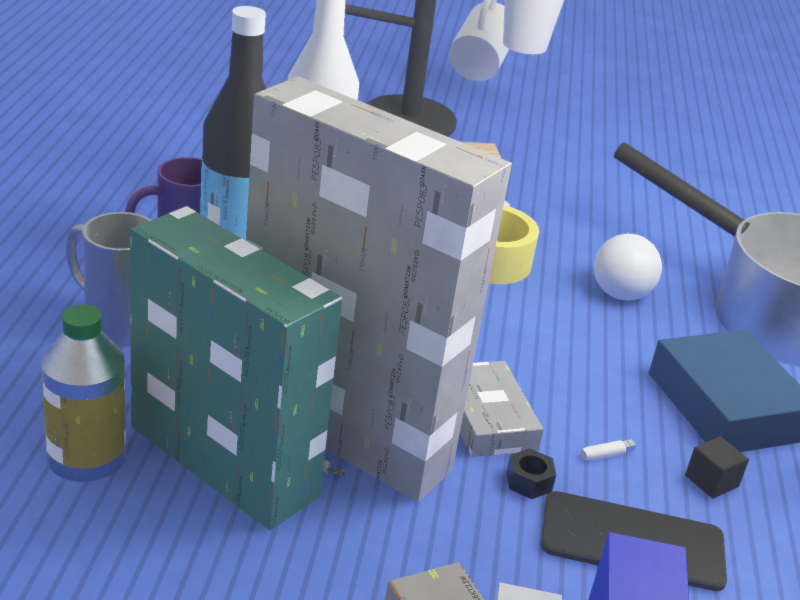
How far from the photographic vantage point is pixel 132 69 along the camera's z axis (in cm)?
167.4

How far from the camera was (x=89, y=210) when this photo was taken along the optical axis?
1338 millimetres

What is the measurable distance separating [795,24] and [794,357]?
1170 mm

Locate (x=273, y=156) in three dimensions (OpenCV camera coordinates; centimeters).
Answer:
(-10.1, -11.4, 93.8)

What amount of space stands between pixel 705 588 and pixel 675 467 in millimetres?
150

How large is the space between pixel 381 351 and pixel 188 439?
18.0cm

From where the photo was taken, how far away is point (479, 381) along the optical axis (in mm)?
1113

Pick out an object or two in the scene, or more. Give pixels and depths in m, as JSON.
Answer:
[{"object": "nut", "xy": [537, 477], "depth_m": 1.018}, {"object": "bottle", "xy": [84, 399], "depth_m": 0.929}]

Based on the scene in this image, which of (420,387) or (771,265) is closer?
(420,387)

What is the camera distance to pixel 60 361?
922 mm

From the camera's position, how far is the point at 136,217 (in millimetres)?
1130

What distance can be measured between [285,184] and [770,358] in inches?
21.16

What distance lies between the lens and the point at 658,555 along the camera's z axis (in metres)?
0.863

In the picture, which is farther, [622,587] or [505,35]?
[505,35]

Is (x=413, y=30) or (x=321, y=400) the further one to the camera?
(x=413, y=30)

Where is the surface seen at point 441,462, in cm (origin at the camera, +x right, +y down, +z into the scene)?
(3.6, 13.9, 101.1)

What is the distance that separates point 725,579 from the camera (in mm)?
960

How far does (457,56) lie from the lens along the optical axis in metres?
1.695
